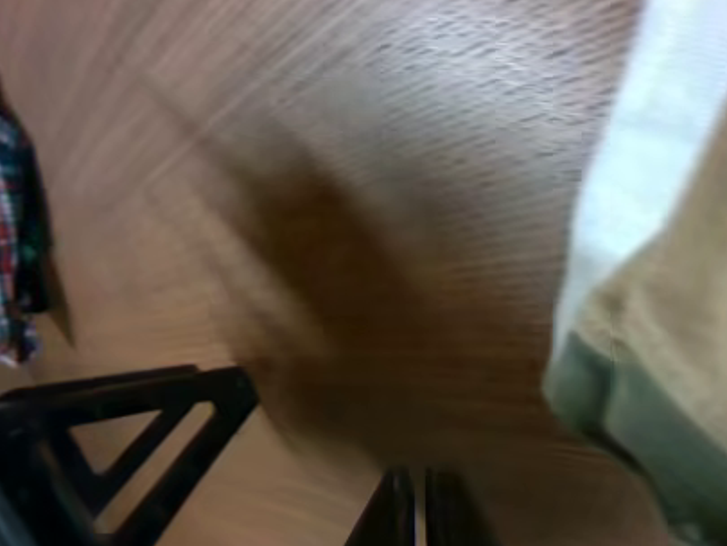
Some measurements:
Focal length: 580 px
what is distance between the surface at (282, 480) and the surface at (404, 164)
A rough figure will do.
0.21 m
Distance from the surface at (203, 119) to the surface at (460, 518)? A rough figure will do.
0.19 m
How far does the surface at (460, 518) lie from the point of view of this shot? A rough figure will do.
0.07 m
The surface at (282, 480) is how far from the camera? A rough figure will do.
0.31 m
I need to know: is the surface at (203, 119) nearer the camera than the surface at (526, 412) is? Yes or no?
no
Say the depth of the surface at (218, 40). A rough figure will do.
0.20 m
How far does the surface at (404, 164) lie from the point of view of this shot? A rough figure will do.
0.16 m
